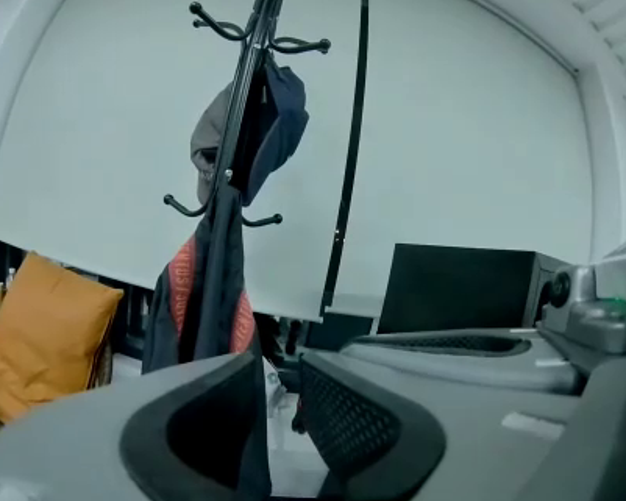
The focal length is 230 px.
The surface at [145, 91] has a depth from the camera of 25 inches.
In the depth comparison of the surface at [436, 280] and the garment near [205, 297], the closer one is the garment near [205, 297].
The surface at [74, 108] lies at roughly 23 inches from the camera.
